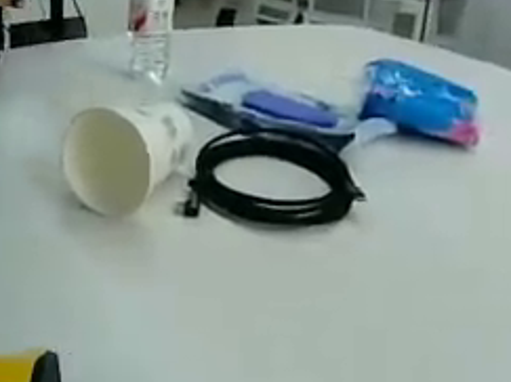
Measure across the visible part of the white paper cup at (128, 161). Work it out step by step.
Real span ≈ 6.6 cm
Edge pixels: (125, 110), (132, 213)
Span in pixels = √((132 - 125)² + (213 - 110)²) = 103 px
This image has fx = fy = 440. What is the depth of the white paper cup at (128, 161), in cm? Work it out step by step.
Depth = focal length · real span / span in pixels = 440 · 6.6 / 103 = 28.2 cm
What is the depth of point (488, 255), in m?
0.283
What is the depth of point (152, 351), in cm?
18.3
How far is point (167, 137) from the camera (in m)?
0.298
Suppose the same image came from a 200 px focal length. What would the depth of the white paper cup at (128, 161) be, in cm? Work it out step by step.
Depth = focal length · real span / span in pixels = 200 · 6.6 / 103 = 12.8 cm
